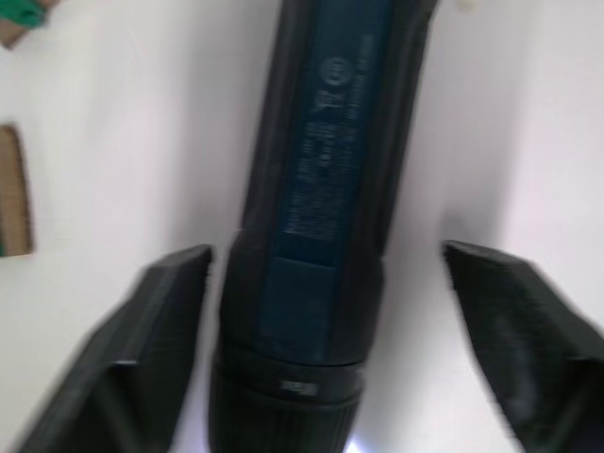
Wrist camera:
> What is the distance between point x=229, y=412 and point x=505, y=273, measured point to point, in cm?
~6.6cm
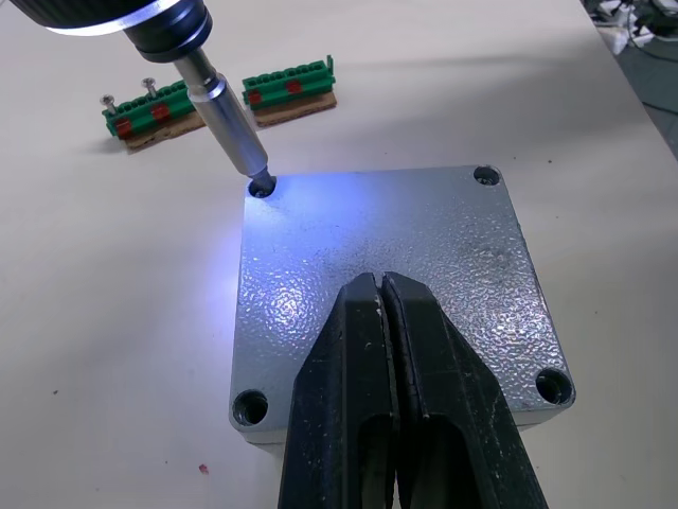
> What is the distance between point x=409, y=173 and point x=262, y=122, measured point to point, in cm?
~10.5cm
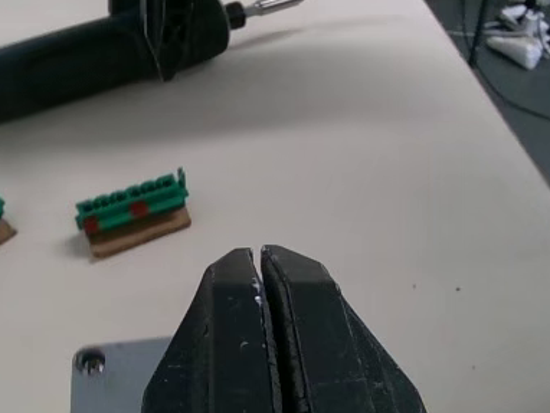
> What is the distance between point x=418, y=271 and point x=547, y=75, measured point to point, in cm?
~130.1cm
